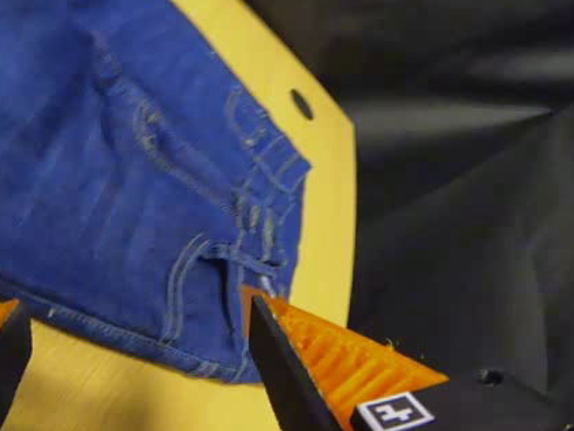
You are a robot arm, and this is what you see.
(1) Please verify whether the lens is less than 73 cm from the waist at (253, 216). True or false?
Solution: True.
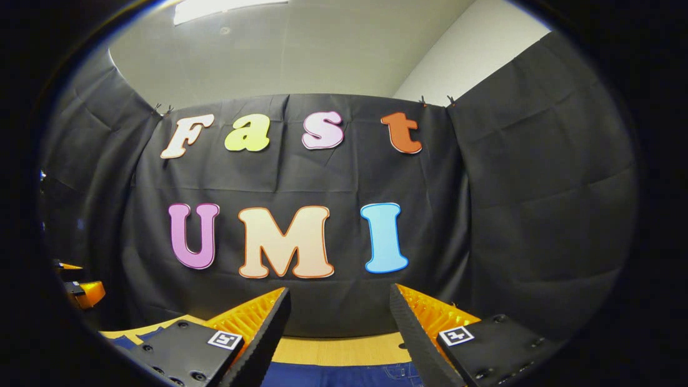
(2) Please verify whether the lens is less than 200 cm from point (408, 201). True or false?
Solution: True.
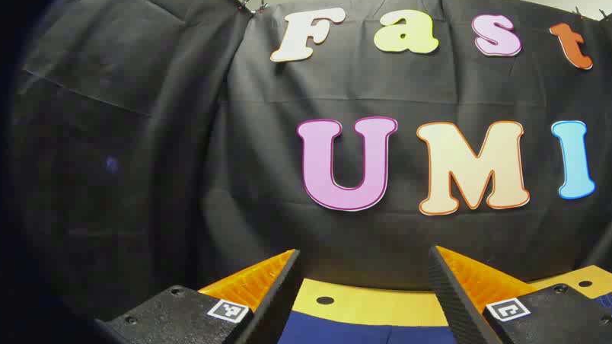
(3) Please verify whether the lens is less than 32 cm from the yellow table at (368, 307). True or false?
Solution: False.
